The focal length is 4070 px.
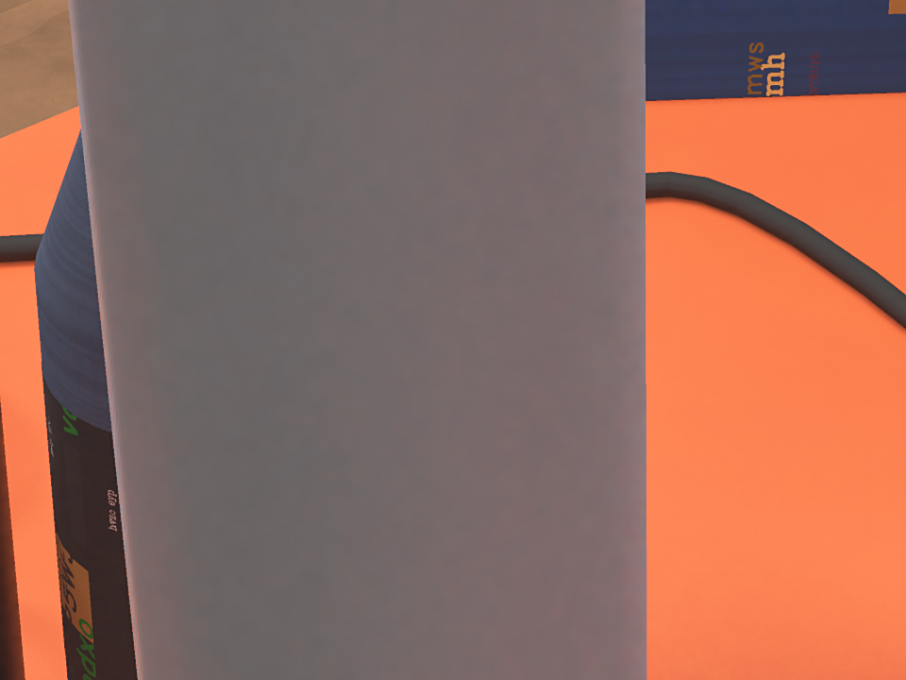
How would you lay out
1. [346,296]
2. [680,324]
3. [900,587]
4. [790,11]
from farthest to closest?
[790,11]
[680,324]
[900,587]
[346,296]

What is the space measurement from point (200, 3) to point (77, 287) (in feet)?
1.206

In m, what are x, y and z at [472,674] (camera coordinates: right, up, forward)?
(0.002, -0.040, 0.487)

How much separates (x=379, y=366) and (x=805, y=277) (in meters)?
0.606

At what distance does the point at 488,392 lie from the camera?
1.519 feet

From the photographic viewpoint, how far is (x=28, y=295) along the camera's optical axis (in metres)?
1.050

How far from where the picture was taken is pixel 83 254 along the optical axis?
2.605 ft

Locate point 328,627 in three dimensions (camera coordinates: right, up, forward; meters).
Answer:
(-0.015, -0.034, 0.480)

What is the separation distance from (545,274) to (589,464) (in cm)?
3.3

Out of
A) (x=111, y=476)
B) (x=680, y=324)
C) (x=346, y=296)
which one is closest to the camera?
(x=346, y=296)

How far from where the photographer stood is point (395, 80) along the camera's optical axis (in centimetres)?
43.4

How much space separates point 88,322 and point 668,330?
271mm

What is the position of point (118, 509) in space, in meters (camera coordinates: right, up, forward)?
(-0.067, -0.034, 0.818)

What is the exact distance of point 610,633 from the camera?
19.72 inches

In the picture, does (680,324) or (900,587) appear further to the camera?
(680,324)

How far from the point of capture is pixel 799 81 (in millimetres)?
1123

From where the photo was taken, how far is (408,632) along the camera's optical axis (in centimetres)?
48.0

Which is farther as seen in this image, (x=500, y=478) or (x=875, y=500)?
(x=875, y=500)

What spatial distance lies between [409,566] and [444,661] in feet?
0.052

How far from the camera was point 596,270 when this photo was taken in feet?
1.529

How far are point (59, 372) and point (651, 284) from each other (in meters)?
0.275

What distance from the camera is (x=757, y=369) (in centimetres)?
102.1
